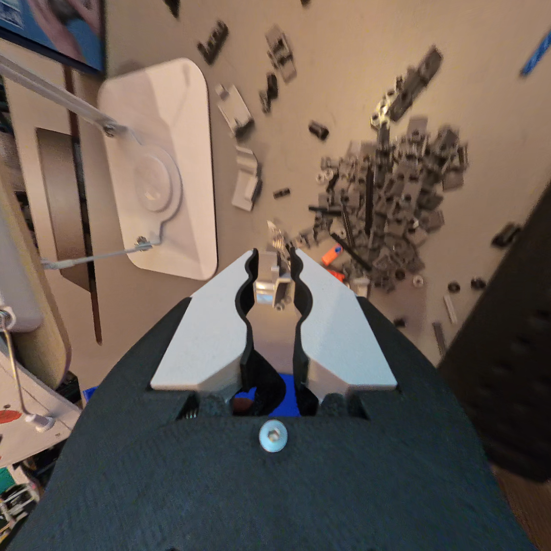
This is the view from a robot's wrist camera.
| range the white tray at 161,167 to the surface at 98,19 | 16.3 cm. |
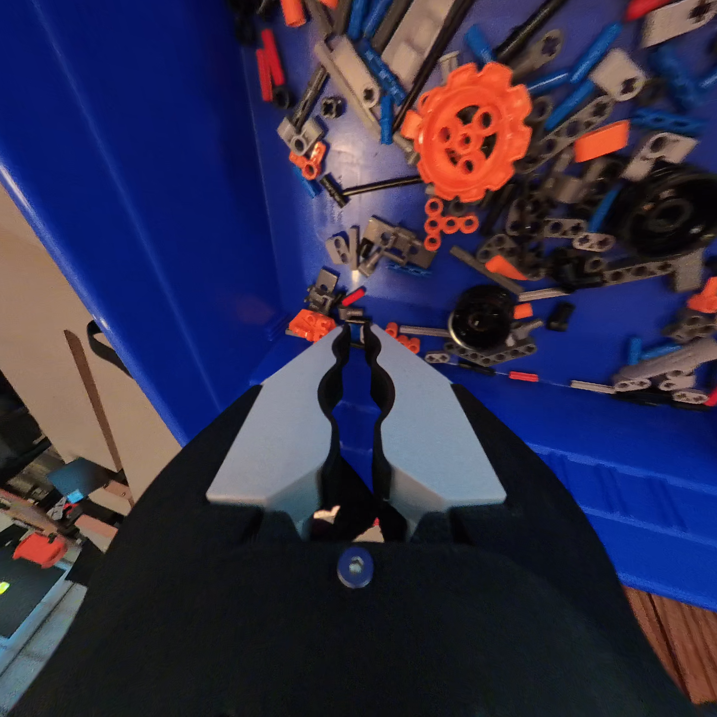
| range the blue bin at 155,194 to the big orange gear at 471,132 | 11.1 cm. |
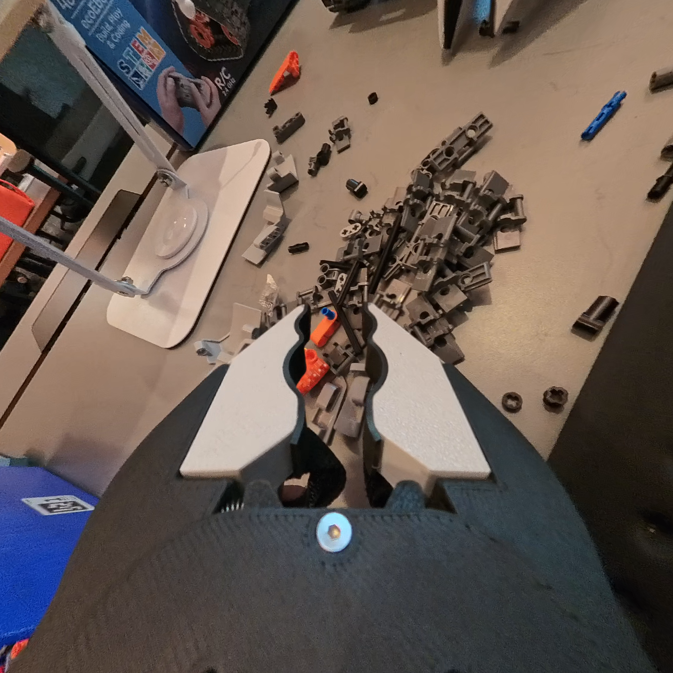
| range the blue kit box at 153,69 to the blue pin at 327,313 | 35.2 cm. |
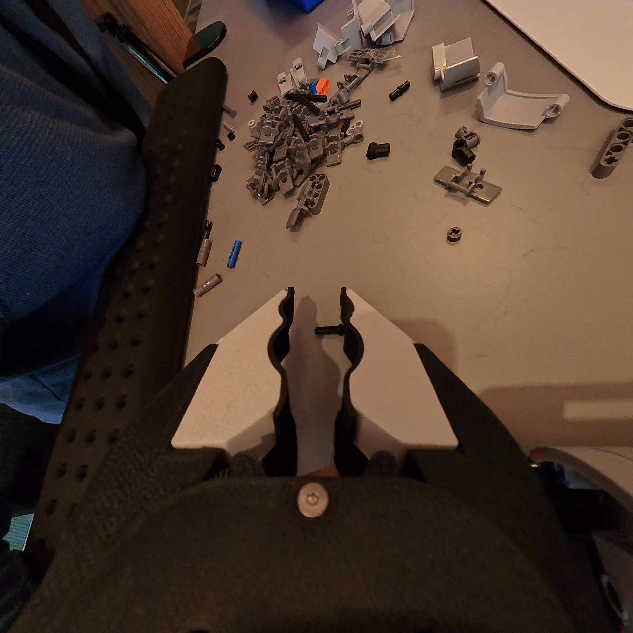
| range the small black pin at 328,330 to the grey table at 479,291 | 8.4 cm. |
